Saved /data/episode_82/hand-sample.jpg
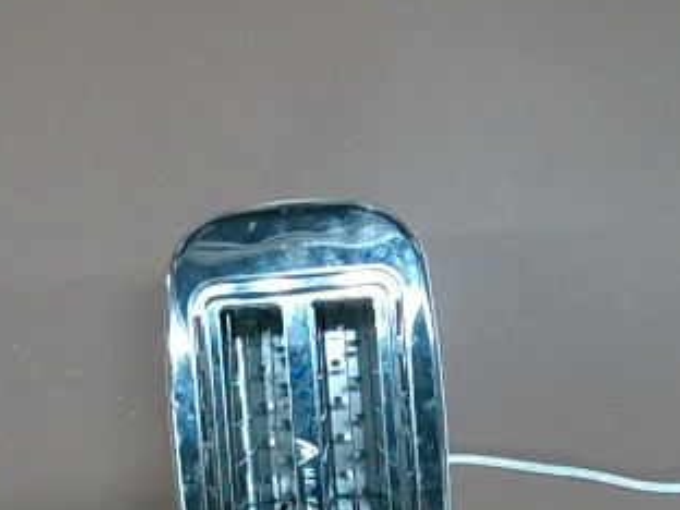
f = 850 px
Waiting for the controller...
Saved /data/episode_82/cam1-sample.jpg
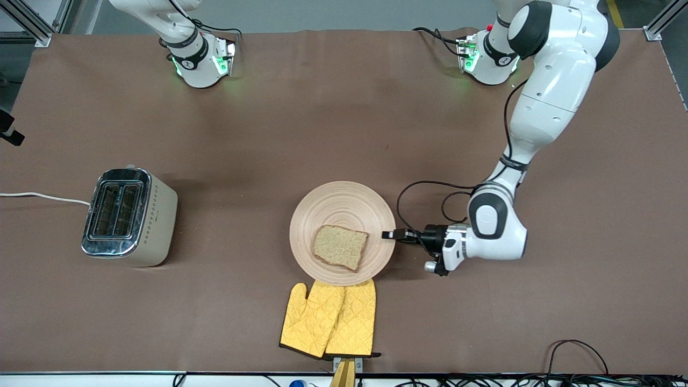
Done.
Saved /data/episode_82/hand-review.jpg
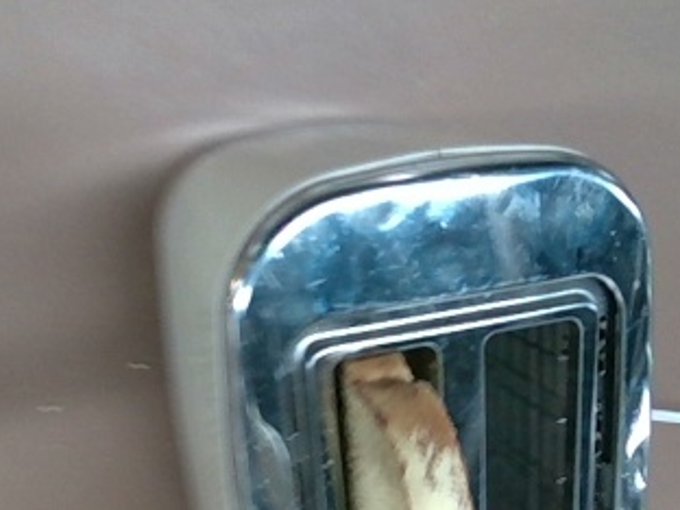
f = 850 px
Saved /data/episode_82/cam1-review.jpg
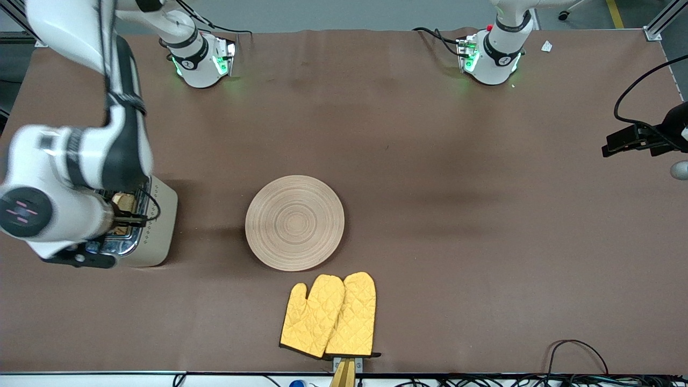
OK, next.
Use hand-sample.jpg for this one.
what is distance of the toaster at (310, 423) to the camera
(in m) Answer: 0.466 m
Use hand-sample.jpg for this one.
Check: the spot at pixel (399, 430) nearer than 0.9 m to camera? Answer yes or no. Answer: yes
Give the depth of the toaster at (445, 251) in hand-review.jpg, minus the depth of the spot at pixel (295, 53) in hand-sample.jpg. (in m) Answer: -0.417 m
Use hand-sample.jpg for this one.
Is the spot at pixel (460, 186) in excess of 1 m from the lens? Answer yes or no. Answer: no
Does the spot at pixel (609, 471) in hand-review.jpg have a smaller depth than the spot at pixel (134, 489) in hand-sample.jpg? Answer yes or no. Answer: yes
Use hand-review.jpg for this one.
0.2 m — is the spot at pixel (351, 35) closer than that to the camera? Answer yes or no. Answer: no
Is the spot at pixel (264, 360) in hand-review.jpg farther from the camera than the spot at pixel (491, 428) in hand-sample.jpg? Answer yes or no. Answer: no
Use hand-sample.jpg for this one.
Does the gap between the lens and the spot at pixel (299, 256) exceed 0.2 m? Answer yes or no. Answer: yes
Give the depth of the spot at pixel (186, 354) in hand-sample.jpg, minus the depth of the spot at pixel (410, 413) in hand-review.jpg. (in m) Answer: 0.217 m
